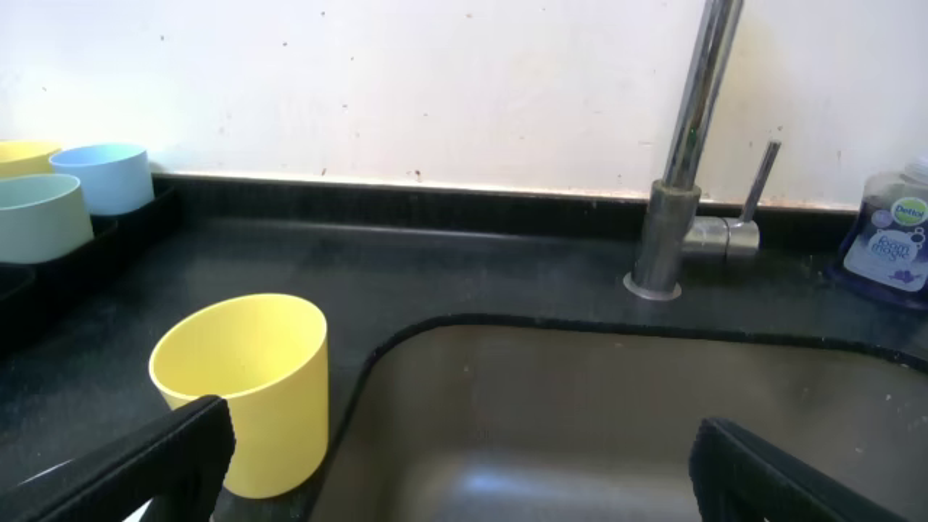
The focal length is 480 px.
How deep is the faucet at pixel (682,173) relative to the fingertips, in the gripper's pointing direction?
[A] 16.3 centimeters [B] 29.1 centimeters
B
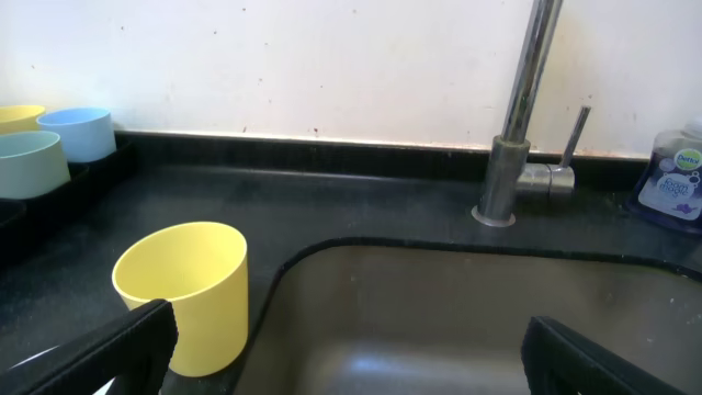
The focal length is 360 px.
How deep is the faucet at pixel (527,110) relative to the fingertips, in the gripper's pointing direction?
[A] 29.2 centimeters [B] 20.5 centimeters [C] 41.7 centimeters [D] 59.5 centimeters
A
